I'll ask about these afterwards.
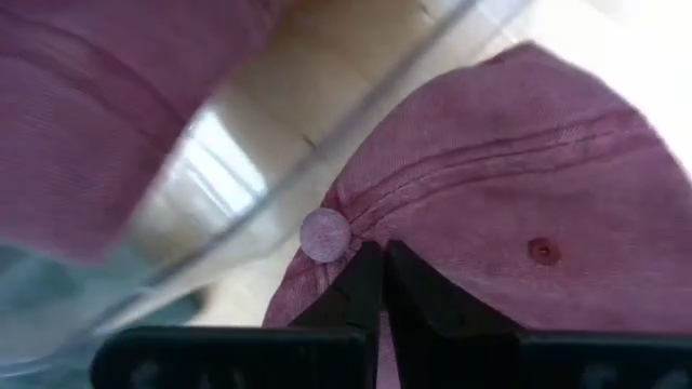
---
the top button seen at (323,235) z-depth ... 4.2 in.
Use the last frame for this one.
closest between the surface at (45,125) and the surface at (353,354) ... The surface at (353,354).
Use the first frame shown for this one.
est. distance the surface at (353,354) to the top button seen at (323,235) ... 2.8 in.
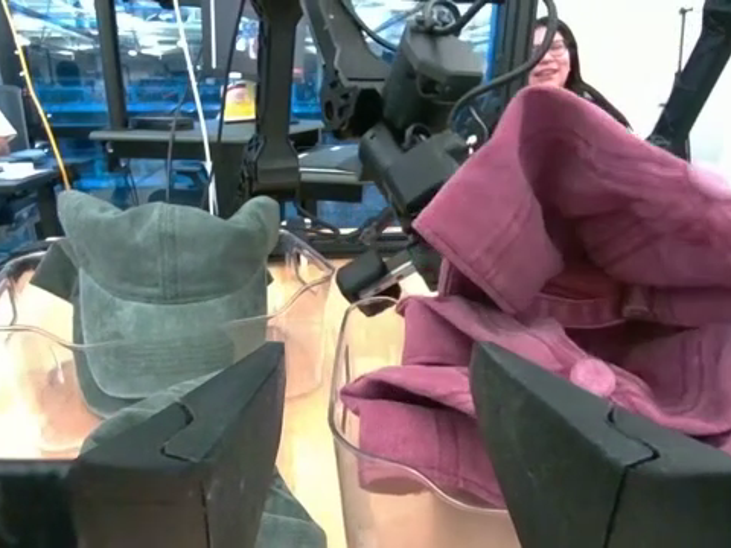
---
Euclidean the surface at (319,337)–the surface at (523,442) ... 14.6 in.
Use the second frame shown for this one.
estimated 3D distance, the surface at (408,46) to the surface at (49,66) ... 120.5 in.
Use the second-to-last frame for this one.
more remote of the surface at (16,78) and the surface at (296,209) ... The surface at (296,209).
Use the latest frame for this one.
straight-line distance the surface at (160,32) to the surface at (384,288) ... 111.8 in.
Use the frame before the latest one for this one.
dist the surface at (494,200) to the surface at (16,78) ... 6.2 in.
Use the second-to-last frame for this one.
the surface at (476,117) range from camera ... 4.4 in.
